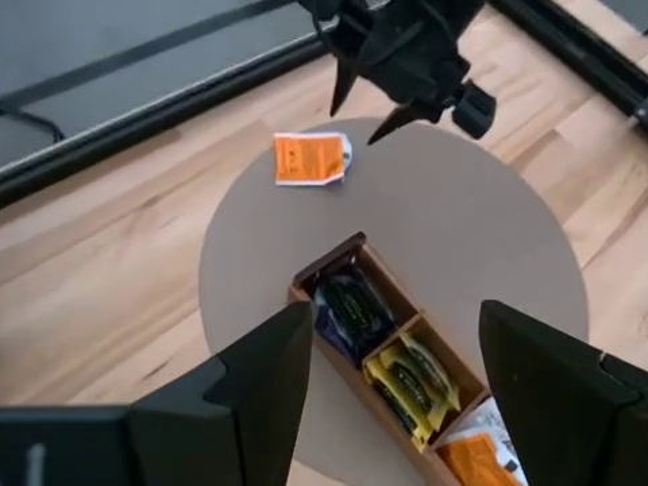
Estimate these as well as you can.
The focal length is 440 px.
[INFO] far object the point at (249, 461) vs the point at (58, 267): The point at (58, 267).
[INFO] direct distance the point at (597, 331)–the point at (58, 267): 501 millimeters.
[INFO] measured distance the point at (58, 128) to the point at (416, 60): 1480 millimeters.
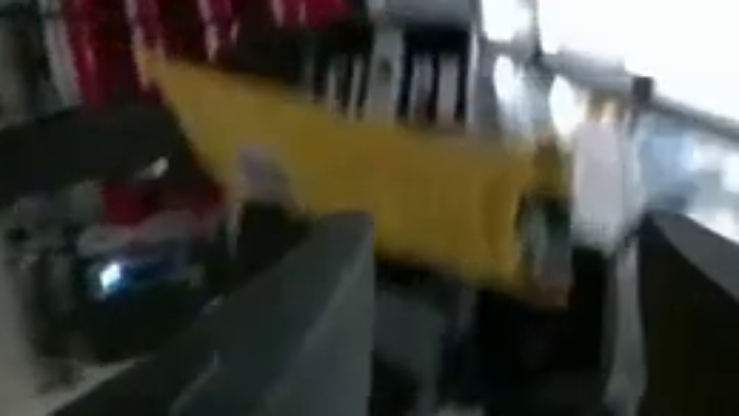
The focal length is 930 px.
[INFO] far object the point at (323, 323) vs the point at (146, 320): The point at (146, 320).
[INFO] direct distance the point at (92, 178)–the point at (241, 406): 555 millimeters.
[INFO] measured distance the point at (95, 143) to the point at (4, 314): 3406 millimeters.
